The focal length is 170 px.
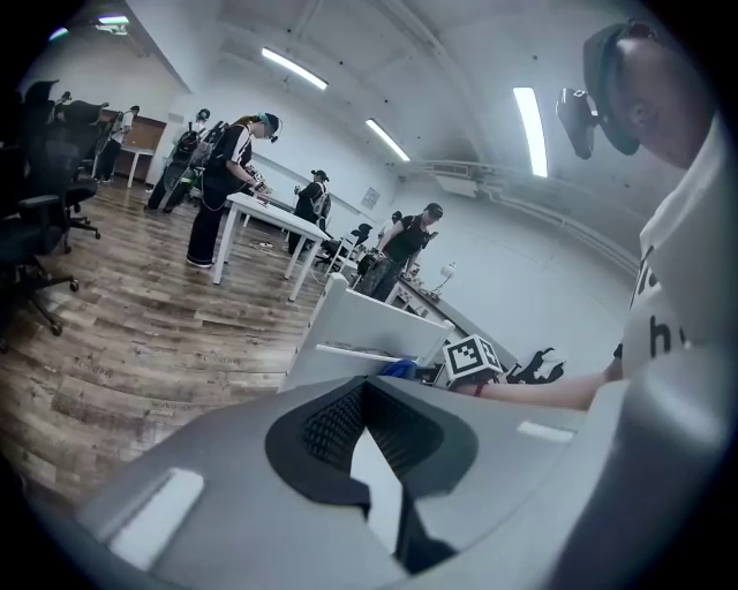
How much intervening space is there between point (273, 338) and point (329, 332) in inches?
44.19

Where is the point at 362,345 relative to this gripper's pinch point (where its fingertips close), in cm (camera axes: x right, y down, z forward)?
(-1.0, 5.7, 23.2)

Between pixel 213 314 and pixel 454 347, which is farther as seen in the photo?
pixel 213 314

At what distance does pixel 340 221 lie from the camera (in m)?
4.84

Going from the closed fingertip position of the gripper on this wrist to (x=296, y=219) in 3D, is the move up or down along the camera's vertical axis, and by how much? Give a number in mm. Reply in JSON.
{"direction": "up", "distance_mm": 801}

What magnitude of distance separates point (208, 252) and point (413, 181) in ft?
17.88

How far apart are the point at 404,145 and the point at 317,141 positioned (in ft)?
6.96

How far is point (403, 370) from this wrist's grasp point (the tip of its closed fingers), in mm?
282

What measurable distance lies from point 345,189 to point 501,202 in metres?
3.78

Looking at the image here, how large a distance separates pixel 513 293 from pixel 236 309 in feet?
12.54

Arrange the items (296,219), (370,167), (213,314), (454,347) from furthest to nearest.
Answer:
1. (370,167)
2. (296,219)
3. (213,314)
4. (454,347)

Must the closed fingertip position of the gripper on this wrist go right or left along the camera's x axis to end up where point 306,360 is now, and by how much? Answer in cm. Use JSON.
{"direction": "left", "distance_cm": 11.6}

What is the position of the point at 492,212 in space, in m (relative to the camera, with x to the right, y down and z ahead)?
(2.683, -1.625, 2.942)

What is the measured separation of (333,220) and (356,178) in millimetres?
1380

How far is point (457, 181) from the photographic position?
3015mm

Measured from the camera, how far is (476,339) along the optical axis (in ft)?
0.86

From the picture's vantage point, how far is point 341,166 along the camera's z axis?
4.03m

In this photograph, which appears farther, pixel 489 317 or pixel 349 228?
pixel 349 228

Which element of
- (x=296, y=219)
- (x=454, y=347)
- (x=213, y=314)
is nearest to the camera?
(x=454, y=347)

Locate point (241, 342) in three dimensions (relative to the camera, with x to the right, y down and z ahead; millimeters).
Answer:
(-808, 347, 990)

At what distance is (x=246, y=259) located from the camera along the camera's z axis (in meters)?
1.96

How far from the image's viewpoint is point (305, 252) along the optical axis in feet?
11.32

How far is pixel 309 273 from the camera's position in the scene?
8.802 ft

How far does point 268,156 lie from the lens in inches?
122.67

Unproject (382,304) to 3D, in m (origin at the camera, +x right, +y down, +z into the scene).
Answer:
(0.035, 0.026, 0.320)

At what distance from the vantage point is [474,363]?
0.789ft

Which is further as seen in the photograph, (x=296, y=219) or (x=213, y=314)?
(x=296, y=219)
